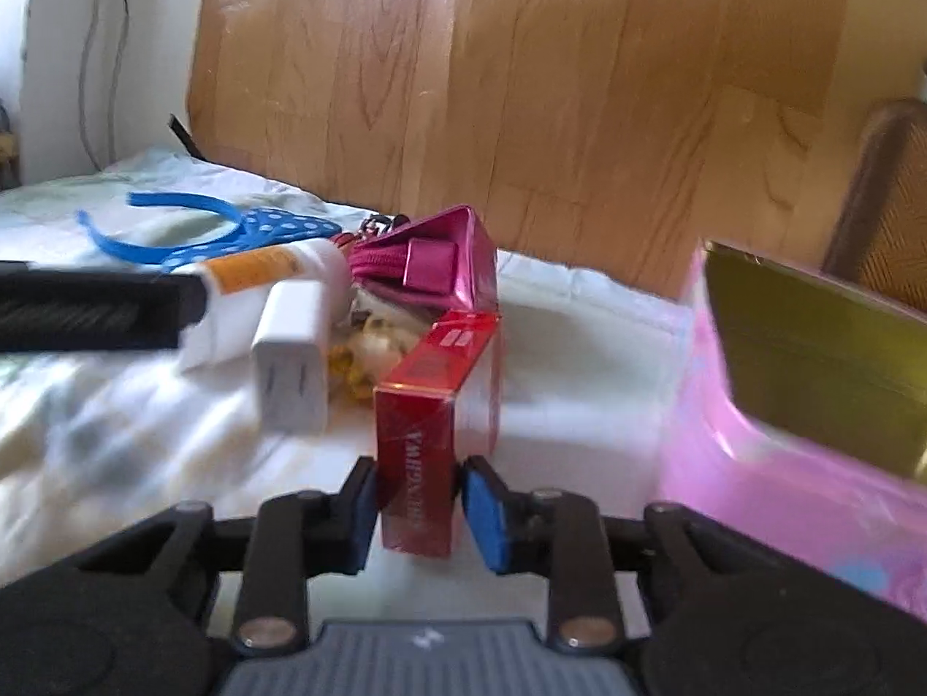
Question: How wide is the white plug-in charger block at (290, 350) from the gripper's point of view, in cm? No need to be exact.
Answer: 3 cm, roughly.

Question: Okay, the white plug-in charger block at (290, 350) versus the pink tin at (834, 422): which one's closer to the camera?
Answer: The white plug-in charger block is closer.

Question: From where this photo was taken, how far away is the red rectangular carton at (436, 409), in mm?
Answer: Estimated at 119 mm.

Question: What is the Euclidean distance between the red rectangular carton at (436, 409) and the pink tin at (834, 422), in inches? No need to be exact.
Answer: 14 in

